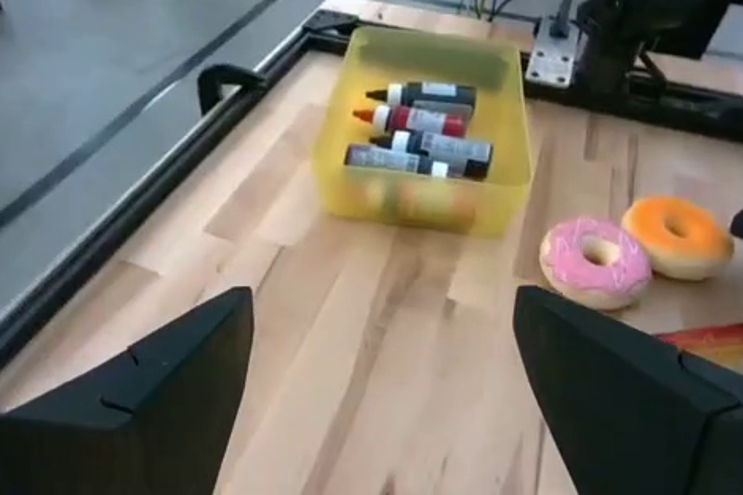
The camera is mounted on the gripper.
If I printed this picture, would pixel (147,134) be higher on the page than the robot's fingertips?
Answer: Yep.
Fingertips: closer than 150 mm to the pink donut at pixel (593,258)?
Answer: Nope
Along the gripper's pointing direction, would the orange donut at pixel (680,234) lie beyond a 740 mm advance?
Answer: Nope
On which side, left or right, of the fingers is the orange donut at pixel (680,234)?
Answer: From what I can see, right.
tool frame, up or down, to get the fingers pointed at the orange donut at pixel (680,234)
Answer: You'd move down.
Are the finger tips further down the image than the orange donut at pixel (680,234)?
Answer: Yep.
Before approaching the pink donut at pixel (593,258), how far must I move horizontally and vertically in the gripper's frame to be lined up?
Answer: It's 197 mm right and 121 mm down.
